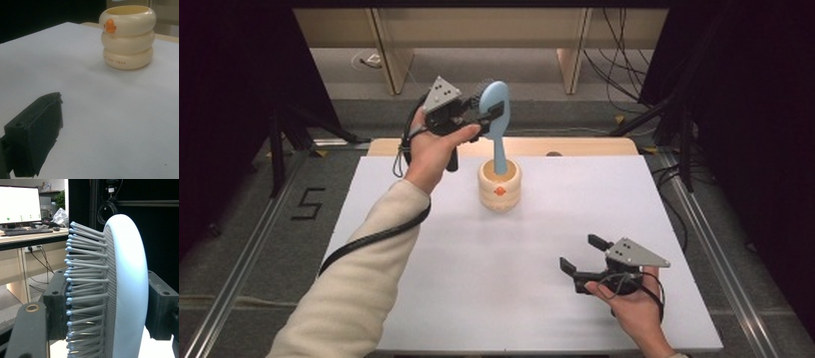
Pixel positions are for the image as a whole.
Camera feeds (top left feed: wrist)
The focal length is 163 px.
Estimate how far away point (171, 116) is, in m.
0.217
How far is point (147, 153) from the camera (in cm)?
17.5
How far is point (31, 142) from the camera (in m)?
0.062
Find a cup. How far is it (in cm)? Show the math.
Location: (127, 36)
Edges: (101, 37), (154, 37)
Size in the image = 154 − 101 = 53 px
Physical size ≈ 9.6 cm
Distance from the camera = focal length × physical size ÷ size in the image = 163 × 9.6 ÷ 53 = 29.5 cm
